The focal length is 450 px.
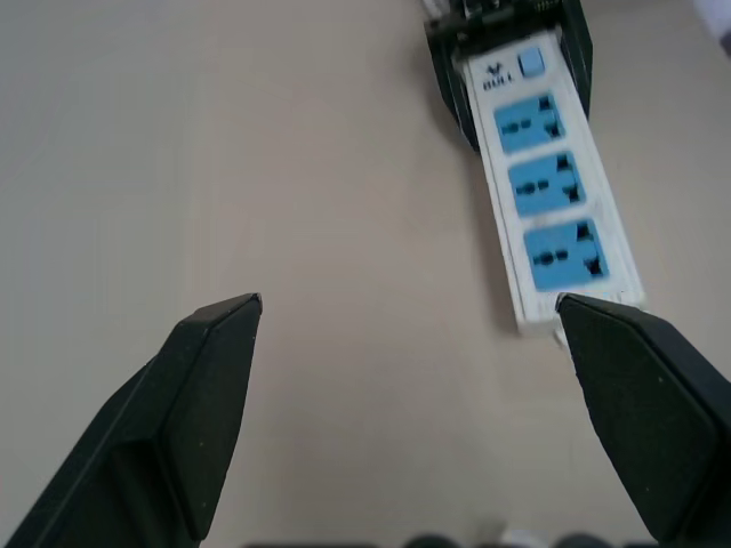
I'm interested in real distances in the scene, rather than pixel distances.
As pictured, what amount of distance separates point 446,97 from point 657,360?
0.248 meters

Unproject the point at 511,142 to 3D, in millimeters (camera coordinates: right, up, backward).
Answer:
(81, 74, -248)

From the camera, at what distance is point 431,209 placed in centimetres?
28.6

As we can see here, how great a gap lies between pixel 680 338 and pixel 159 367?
0.271 ft

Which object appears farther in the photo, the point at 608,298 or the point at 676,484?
the point at 608,298

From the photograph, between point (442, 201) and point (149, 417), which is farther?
point (442, 201)

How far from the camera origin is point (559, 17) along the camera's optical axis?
253 millimetres

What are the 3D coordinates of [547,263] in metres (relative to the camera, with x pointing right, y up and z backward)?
(0.090, 0.006, -0.222)

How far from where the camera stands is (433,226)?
0.282 m

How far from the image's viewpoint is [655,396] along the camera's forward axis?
0.069m

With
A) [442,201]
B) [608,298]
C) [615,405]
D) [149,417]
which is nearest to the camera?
[149,417]

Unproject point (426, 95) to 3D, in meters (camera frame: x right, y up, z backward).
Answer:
(0.043, 0.128, -0.317)

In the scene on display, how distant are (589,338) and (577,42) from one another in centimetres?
22.6

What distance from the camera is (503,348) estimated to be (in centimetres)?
24.0

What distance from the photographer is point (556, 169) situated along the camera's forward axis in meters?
0.231

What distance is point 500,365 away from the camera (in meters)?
0.237

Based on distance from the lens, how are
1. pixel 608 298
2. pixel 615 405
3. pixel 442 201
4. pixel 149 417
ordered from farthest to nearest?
pixel 442 201, pixel 608 298, pixel 615 405, pixel 149 417

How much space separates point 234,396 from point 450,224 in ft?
0.707

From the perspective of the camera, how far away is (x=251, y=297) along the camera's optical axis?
97mm

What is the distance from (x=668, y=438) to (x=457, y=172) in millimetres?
240

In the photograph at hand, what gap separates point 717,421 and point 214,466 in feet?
0.243

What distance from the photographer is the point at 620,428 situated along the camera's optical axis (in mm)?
79
